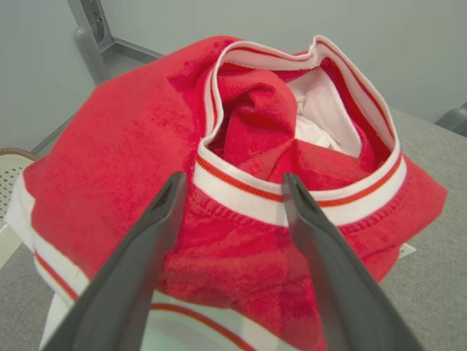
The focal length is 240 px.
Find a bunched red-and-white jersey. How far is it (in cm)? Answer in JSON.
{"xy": [120, 161], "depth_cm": 11.7}
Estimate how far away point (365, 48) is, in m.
0.473
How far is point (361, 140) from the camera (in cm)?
14.7
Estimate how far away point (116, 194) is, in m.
0.108
